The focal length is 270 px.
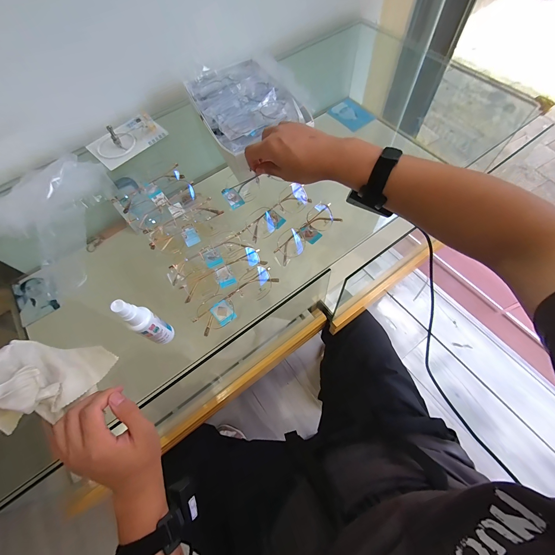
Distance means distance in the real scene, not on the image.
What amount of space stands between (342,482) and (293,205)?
17.18 inches

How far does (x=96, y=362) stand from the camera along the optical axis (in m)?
0.37

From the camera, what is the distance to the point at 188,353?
573mm

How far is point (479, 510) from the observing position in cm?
22.3

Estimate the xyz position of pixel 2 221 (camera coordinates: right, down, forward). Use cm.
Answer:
(-49.1, -10.0, 48.3)

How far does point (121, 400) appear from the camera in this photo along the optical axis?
326mm

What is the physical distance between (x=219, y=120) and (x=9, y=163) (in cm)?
51.8

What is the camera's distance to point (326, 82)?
33.76 inches

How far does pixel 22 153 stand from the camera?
0.62 m

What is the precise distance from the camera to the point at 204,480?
0.50 metres

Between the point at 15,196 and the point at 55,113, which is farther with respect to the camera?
the point at 55,113

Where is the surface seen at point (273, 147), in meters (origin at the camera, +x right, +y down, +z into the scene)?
(-0.005, -0.177, 0.369)

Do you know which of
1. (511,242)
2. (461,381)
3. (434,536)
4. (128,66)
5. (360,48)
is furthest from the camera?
(461,381)

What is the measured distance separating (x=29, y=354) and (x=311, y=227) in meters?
0.42

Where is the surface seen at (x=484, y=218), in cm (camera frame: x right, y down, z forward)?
(22.2, -6.4, 29.0)

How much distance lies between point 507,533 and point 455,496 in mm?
55

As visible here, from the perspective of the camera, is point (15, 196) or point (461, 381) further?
point (461, 381)

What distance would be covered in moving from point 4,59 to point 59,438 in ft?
2.52

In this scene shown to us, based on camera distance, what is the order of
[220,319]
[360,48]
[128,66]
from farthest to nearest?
[360,48] → [128,66] → [220,319]

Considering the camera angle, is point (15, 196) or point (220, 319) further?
point (15, 196)

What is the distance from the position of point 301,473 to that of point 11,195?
0.73 metres

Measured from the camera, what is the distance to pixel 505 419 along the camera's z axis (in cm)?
104.4

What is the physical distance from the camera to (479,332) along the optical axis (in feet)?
3.94
